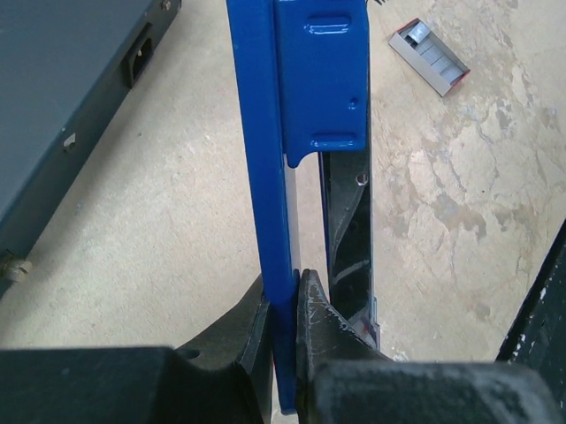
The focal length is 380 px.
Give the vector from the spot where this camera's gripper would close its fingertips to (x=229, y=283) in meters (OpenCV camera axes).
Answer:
(-0.032, 0.013, 0.063)

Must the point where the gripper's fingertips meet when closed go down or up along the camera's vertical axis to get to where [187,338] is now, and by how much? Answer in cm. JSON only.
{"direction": "down", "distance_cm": 3.8}

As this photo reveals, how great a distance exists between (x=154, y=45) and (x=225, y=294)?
163mm

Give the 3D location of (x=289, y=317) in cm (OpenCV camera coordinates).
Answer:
(0.2, 2.9, 10.5)

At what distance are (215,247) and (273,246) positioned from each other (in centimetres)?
11.6

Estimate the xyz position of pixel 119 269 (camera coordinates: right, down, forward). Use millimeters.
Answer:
(-83, 30, 199)

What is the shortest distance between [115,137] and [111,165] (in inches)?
0.73

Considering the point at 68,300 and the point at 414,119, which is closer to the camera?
the point at 68,300

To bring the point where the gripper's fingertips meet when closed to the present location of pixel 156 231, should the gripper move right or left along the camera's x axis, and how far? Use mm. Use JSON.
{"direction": "left", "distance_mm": 71}

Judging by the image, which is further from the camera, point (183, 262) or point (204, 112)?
point (204, 112)

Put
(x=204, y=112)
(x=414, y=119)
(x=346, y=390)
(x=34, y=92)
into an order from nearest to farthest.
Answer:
(x=346, y=390) < (x=34, y=92) < (x=204, y=112) < (x=414, y=119)

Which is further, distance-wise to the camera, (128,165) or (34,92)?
(128,165)

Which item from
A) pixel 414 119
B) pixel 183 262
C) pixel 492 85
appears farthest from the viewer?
pixel 492 85

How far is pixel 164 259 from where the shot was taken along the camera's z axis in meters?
0.207

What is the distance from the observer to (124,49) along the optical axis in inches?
7.90

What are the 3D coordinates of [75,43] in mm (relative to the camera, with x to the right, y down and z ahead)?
(-100, -81, 190)

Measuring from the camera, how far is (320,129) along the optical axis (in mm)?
96

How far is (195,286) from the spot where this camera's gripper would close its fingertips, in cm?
7.7

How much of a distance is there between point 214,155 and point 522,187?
253 millimetres

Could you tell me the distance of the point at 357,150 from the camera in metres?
0.098

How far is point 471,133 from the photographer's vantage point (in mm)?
312

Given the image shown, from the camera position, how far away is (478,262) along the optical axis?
263mm

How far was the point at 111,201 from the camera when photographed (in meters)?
0.211

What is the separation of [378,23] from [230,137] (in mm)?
188

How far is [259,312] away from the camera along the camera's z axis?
0.100 m

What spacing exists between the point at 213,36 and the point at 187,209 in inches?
5.27

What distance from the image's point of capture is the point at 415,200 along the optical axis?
268mm
